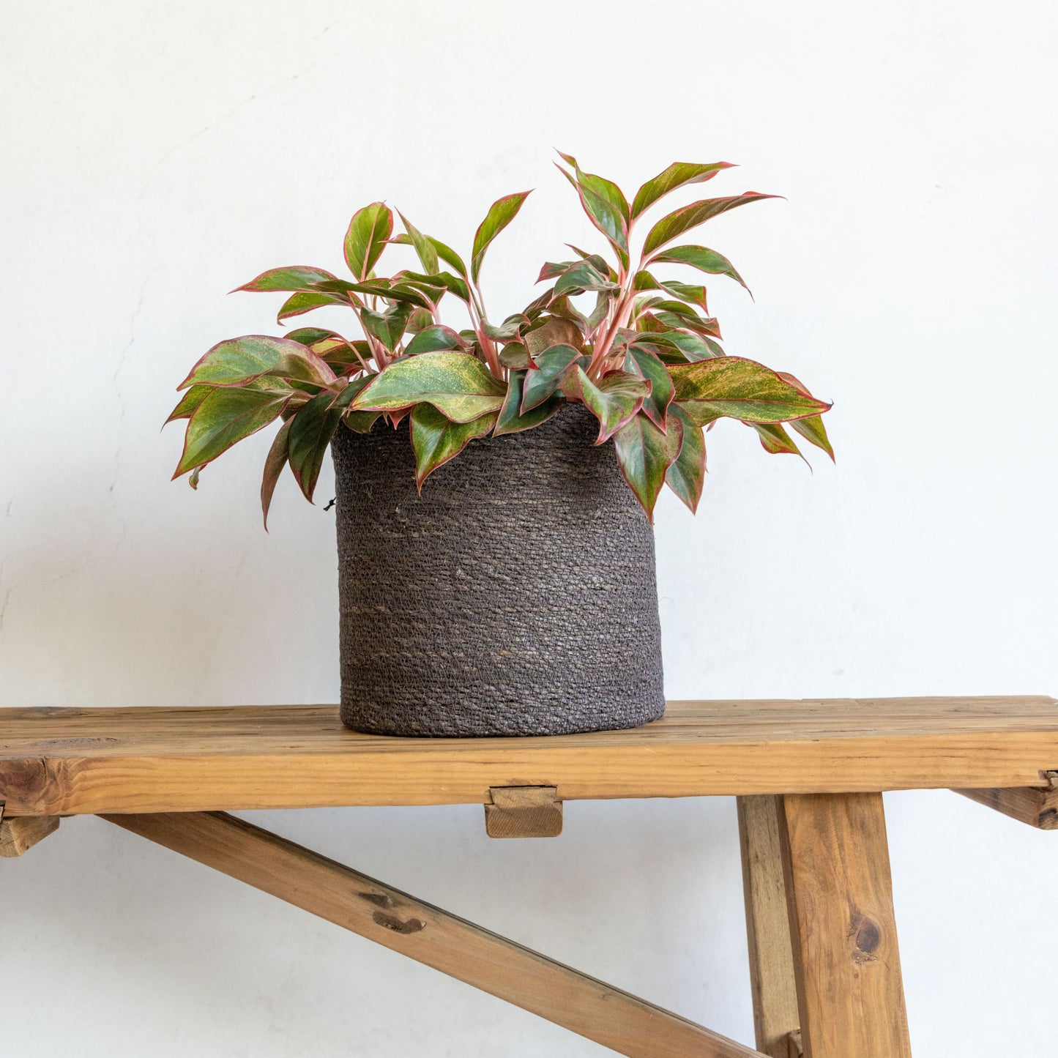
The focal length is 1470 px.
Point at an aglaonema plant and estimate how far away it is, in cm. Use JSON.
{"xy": [506, 361], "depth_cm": 109.7}
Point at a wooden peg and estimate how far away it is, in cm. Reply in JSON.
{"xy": [523, 812], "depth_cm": 101.0}
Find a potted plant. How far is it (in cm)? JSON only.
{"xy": [523, 472], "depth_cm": 111.6}
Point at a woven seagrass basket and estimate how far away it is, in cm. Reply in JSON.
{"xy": [494, 586], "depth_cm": 111.0}
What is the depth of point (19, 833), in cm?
102.7
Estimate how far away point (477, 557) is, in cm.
111.2
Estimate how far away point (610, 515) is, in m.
1.148
